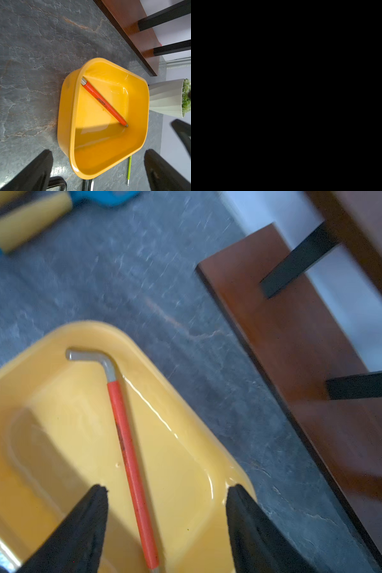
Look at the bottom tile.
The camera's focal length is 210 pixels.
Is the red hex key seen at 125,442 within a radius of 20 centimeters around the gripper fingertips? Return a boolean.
true
